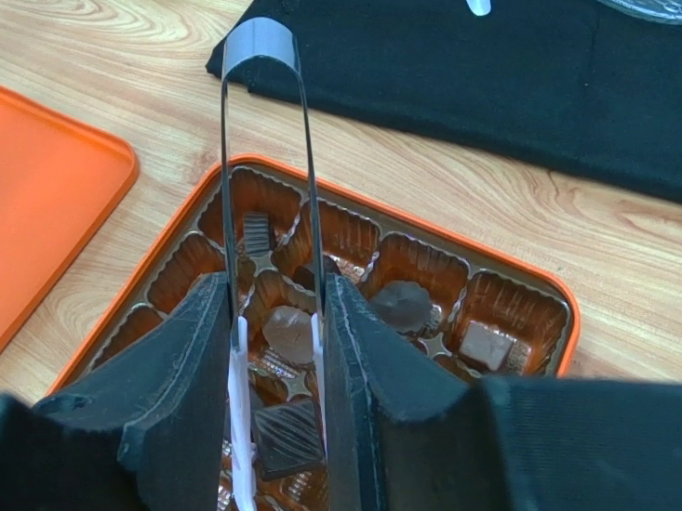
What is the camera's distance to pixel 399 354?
96 millimetres

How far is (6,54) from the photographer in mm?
427

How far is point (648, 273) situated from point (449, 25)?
0.20m

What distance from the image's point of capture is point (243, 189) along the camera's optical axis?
310 millimetres

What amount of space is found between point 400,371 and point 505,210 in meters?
0.27

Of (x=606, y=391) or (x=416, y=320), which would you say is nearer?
(x=606, y=391)

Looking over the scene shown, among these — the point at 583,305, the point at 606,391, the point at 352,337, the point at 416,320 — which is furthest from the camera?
the point at 583,305

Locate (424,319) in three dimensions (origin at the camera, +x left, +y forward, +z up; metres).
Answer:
(-0.038, 0.286, -0.029)

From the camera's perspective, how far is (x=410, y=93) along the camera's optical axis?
14.68 inches

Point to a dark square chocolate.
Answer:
[286,437]

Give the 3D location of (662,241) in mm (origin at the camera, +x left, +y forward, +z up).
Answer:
(-166, 332, 8)

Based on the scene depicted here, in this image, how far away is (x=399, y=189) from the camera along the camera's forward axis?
0.35 metres

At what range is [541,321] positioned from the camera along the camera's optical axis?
26.7cm

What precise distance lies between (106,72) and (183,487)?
39.7cm

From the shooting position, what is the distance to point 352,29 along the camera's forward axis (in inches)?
15.88

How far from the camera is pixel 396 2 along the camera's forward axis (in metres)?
0.41

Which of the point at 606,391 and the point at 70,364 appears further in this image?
the point at 70,364

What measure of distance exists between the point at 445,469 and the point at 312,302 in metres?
0.24
